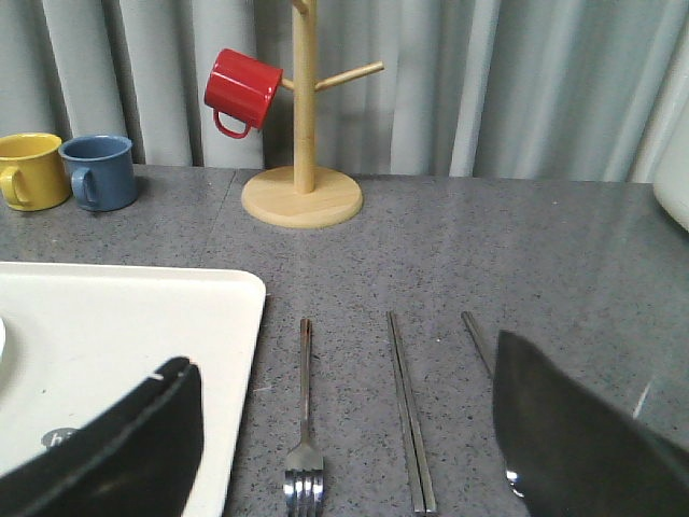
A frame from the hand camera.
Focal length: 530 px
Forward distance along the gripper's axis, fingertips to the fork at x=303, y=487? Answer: 155 millimeters
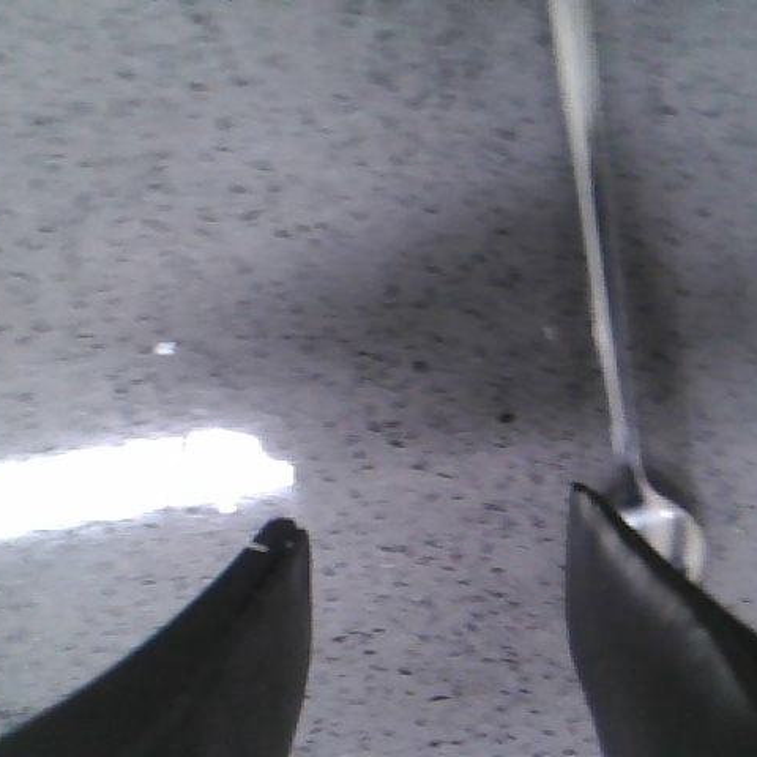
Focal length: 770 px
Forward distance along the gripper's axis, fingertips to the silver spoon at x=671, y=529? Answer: 87 millimeters
